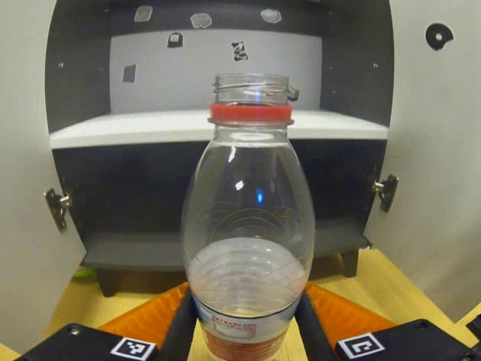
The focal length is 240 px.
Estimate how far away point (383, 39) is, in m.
0.271
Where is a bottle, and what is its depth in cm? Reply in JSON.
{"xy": [248, 215], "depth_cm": 8.3}
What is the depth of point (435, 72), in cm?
18.8
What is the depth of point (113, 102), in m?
0.462
